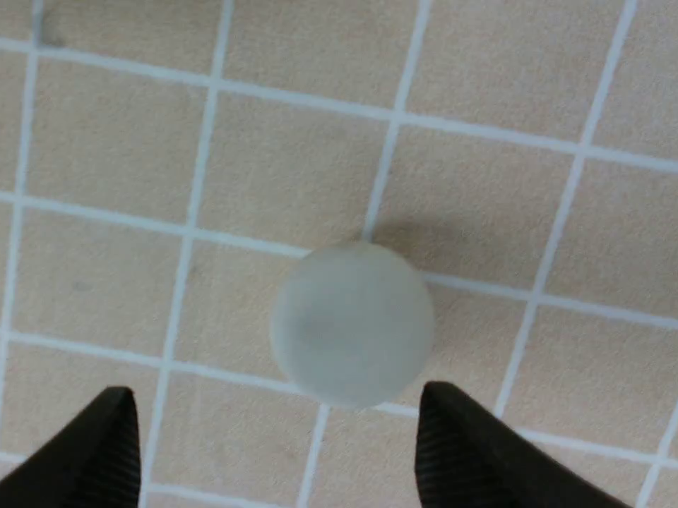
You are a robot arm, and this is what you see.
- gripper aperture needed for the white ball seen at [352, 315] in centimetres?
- That'd be about 3.9 cm.
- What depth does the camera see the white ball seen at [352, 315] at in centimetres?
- 15.5 cm or so.
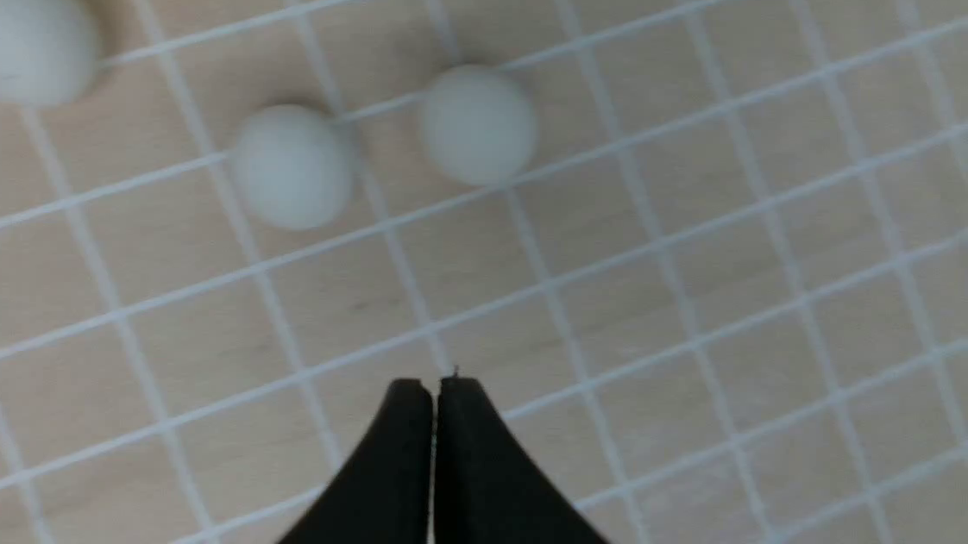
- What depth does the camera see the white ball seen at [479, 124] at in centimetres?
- 24.4 cm or so.
